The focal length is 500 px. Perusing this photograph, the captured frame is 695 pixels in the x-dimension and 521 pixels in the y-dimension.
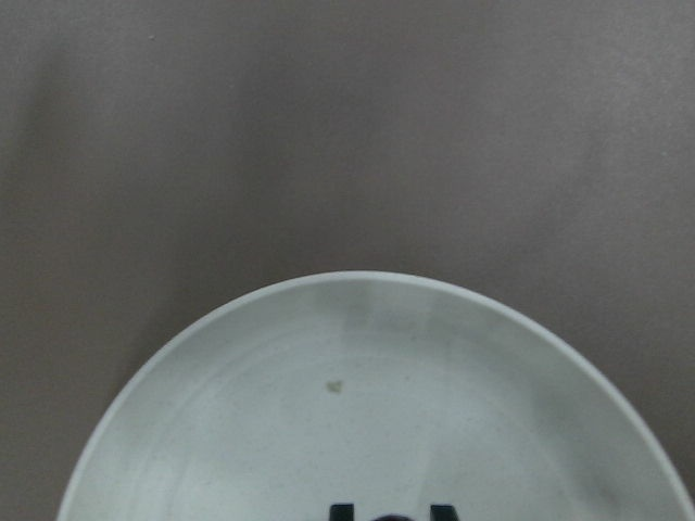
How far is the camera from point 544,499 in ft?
0.592

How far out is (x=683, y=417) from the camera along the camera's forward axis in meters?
0.179

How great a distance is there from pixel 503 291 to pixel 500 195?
1.54 inches

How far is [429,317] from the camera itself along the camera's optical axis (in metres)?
0.194

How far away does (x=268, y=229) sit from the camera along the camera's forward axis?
21.2 centimetres

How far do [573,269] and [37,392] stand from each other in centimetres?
22.4

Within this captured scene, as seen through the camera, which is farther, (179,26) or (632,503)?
(179,26)

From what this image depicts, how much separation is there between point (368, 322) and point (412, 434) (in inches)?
1.77

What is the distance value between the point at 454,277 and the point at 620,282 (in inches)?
2.46

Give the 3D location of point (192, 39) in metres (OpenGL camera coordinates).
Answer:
(-0.073, 0.104, -0.237)

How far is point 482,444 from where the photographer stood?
0.610ft

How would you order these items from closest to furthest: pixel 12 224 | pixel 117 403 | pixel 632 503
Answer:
1. pixel 632 503
2. pixel 117 403
3. pixel 12 224

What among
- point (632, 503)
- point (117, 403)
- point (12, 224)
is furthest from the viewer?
point (12, 224)

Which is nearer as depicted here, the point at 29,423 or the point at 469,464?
the point at 469,464

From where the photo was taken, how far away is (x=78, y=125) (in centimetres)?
23.4

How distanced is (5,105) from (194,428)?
18.1cm

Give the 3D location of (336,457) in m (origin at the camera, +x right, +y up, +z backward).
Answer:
(-0.004, -0.076, -0.190)

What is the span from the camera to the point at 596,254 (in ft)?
0.638

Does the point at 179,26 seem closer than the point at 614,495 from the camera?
No

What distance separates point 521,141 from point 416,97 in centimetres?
4.8

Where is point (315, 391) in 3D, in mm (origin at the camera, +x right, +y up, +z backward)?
(-13, -52, -196)

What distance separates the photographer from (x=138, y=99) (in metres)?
0.233

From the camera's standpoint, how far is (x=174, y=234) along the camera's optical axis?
217 millimetres
